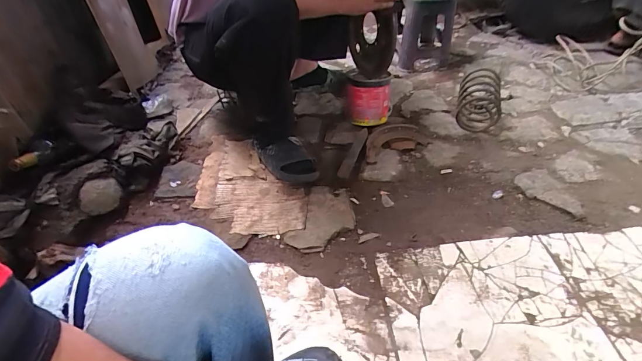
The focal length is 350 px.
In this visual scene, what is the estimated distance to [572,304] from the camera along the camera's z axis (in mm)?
718

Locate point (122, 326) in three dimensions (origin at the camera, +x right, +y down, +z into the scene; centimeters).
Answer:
(-13.3, 9.8, 23.8)

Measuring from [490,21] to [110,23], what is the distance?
5.334ft

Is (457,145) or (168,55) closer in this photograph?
(457,145)

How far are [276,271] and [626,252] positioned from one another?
787mm

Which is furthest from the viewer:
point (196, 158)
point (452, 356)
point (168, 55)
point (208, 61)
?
point (168, 55)

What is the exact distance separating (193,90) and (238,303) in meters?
1.209

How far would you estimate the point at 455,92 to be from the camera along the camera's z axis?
1331 mm

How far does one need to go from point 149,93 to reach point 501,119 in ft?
4.120

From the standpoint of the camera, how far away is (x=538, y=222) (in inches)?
34.19

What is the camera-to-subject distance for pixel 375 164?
103.8 centimetres

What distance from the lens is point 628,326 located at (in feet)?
2.219

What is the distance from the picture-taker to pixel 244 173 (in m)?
1.001

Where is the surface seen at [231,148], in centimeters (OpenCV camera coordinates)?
(-27.3, -9.7, 107.7)

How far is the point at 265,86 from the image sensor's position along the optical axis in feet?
2.567

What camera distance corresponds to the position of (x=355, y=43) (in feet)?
3.623

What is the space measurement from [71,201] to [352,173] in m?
0.697

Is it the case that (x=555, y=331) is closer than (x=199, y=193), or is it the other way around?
(x=555, y=331)

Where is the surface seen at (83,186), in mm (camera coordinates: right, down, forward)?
(-557, 13, 830)

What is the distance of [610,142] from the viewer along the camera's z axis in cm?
107.6

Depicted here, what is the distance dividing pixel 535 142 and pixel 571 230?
13.67 inches

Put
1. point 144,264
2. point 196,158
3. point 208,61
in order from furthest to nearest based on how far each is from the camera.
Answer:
point 196,158 > point 208,61 > point 144,264

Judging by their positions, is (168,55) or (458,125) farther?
(168,55)
